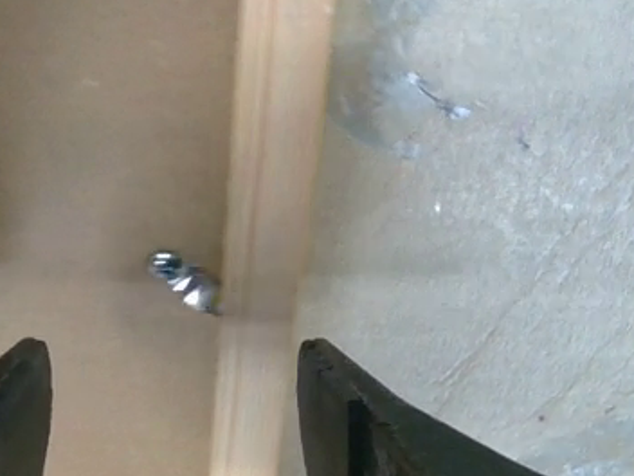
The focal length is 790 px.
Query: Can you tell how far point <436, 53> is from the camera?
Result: 0.153 m
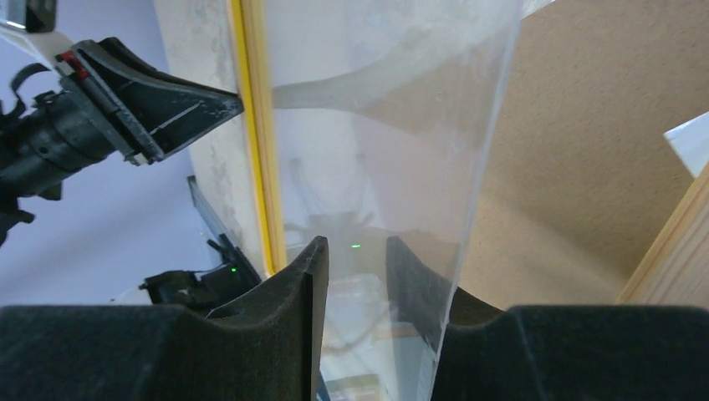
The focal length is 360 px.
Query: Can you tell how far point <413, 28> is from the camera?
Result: 0.164 m
